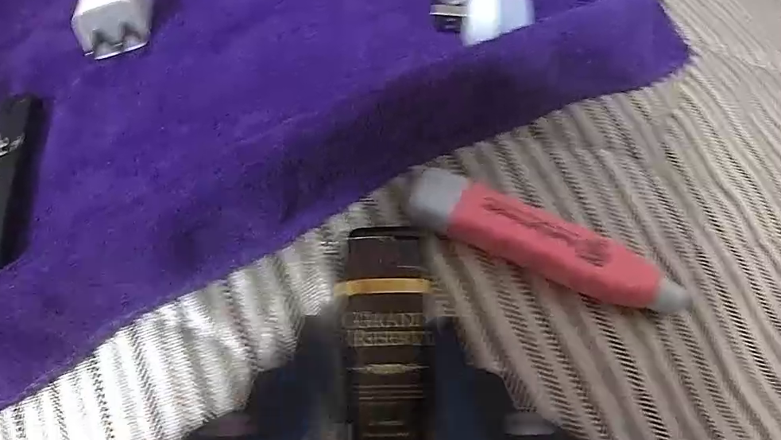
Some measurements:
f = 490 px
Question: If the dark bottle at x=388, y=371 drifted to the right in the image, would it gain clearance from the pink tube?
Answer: no

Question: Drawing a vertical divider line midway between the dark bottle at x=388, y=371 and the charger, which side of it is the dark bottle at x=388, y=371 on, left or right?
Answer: right

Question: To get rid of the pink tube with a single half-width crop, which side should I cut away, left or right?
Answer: right

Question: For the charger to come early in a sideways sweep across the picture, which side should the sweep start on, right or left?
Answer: left

